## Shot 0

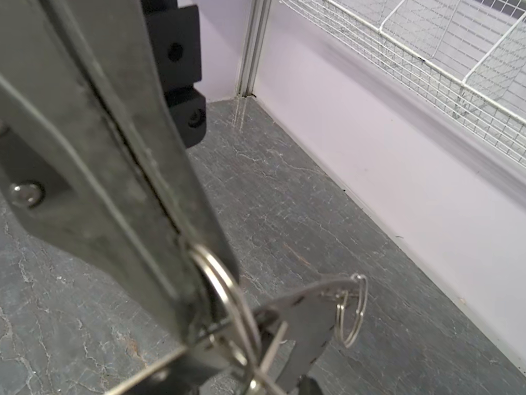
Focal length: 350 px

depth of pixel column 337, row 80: 694 mm
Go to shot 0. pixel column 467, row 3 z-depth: 483 mm
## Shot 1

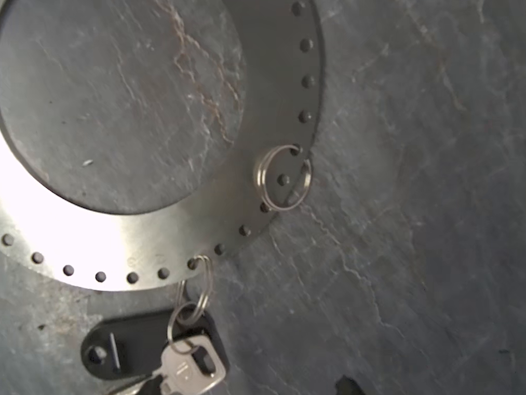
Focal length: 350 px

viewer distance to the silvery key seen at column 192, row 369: 134 mm
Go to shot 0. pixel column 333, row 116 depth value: 715 mm
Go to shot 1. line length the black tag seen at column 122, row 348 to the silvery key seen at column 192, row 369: 28 mm
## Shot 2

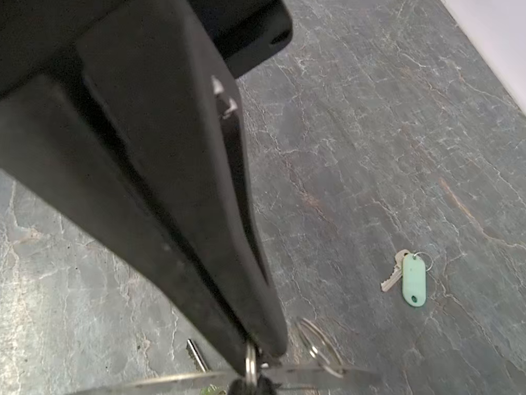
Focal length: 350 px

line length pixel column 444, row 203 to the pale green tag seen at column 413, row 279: 107 mm
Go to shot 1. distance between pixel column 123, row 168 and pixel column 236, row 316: 68 mm
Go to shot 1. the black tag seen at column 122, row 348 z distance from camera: 129 mm
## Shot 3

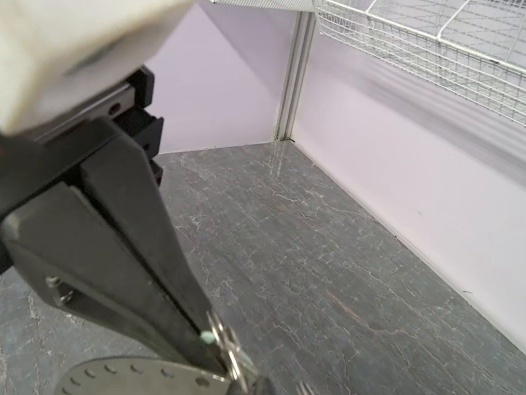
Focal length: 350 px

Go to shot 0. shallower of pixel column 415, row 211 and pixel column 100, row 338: pixel column 100, row 338
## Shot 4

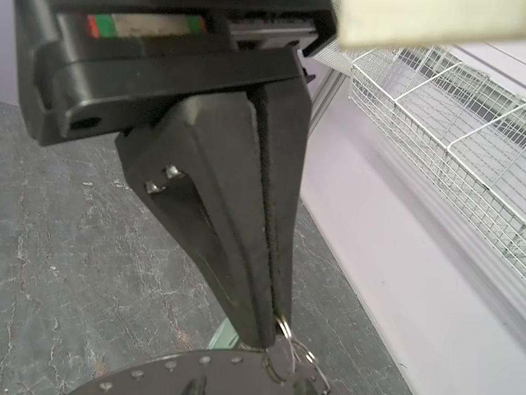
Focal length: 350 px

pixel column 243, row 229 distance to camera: 97 mm
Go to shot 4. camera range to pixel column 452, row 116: 594 mm
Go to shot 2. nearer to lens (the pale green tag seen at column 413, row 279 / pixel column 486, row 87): the pale green tag seen at column 413, row 279
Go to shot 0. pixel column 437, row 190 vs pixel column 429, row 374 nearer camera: pixel column 429, row 374
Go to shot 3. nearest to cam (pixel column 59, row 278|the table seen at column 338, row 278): pixel column 59, row 278
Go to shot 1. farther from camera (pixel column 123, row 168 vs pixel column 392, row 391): pixel column 392, row 391
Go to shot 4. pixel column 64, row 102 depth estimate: 70 mm
